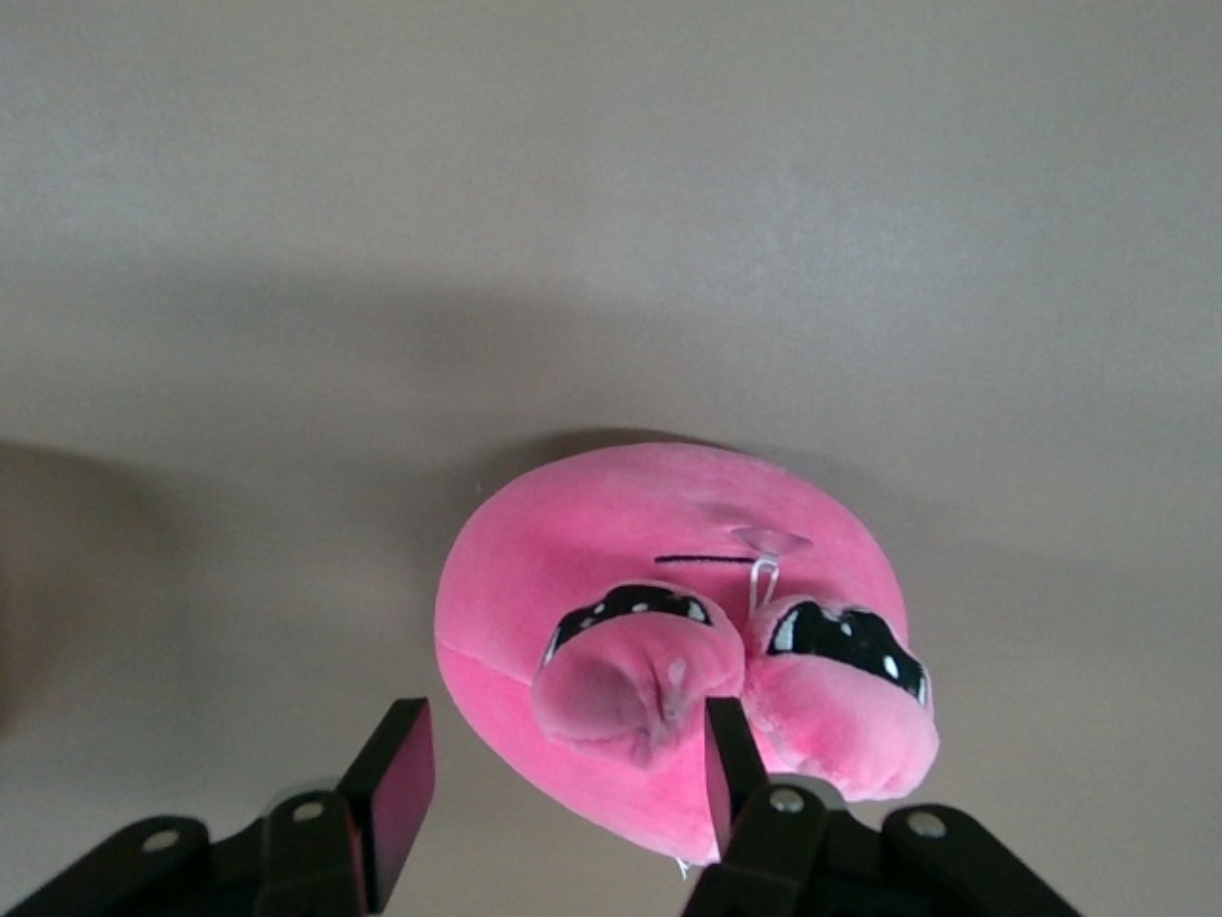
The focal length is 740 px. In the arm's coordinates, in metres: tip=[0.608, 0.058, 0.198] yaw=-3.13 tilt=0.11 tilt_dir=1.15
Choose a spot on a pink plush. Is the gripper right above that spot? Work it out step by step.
Pink plush: pixel (600, 606)
Spot straight below the gripper: (574, 685)
Error right in the image ≈ 0.006 m
Error up in the image ≈ 0.012 m
Image right, in the arm's axes = (cos(yaw), sin(yaw)) = (cos(-3.13), sin(-3.13)) = (-1.000, -0.012)
Image up, in the arm's axes = (-sin(yaw), cos(yaw)) = (0.012, -1.000)
Move = error right * image right + error up * image up = 0.006 * (-1.000, -0.012) + 0.012 * (0.012, -1.000) = (-0.006, -0.012) m
Target = tip + move = (0.608, 0.058) + (-0.006, -0.012) = (0.602, 0.046) m
Length of the move = sqrt((-0.006)^2 + (-0.012)^2) = 0.013 m
Lined up (within 0.02 m)? 0.013 < 0.02, so yes
